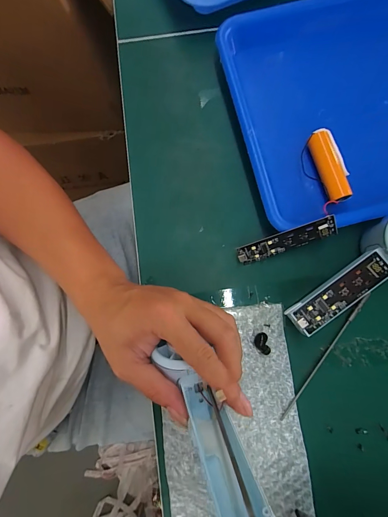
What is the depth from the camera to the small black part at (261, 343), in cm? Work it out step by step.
Edge pixels: (260, 332), (265, 355)
Actual size across the line of sight: about 2.3 cm
Size in pixels = sqrt((265 - 260)^2 + (355 - 332)^2) = 24 px
Focal length: about 300 px
Distance from the camera = focal length * actual size / size in pixels = 300 * 2.3 / 24 = 28.8 cm
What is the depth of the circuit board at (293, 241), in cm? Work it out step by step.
Edge pixels: (237, 258), (335, 223)
Actual size across the line of sight: about 9.9 cm
Size in pixels = sqrt((335 - 237)^2 + (258 - 223)^2) = 104 px
Distance from the camera = focal length * actual size / size in pixels = 300 * 9.9 / 104 = 28.6 cm
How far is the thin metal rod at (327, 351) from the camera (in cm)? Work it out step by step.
Edge pixels: (368, 293), (280, 420)
Actual size across the line of sight: about 14.6 cm
Size in pixels = sqrt((368 - 280)^2 + (420 - 293)^2) = 155 px
Distance from the camera = focal length * actual size / size in pixels = 300 * 14.6 / 155 = 28.3 cm
